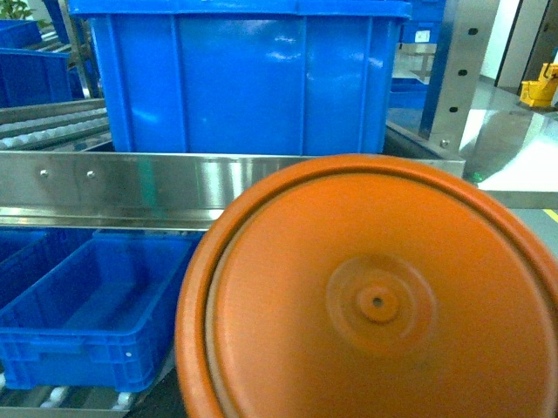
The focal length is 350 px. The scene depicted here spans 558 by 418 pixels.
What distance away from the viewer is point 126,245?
106.5 centimetres

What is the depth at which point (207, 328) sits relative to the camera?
13.0cm

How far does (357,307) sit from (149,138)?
349 millimetres

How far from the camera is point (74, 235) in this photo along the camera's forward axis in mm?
1256

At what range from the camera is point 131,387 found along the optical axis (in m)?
0.735

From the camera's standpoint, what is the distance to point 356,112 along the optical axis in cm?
38.2

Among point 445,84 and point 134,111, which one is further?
point 445,84

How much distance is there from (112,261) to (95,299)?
0.394 feet

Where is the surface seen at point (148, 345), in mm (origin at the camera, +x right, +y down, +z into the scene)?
(-298, 281, 764)

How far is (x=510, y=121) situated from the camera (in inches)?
41.53

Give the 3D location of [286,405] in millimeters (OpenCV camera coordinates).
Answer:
(1, 62, 114)

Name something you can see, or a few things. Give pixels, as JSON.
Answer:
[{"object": "orange cap", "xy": [376, 296]}]

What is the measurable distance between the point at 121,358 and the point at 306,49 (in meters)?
0.673

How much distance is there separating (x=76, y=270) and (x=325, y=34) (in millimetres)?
975

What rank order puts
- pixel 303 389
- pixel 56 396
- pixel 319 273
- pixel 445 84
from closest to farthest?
pixel 303 389 < pixel 319 273 < pixel 445 84 < pixel 56 396

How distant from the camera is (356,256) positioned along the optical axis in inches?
5.67

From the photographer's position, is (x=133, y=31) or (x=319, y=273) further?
(x=133, y=31)

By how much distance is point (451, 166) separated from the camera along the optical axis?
0.408 m
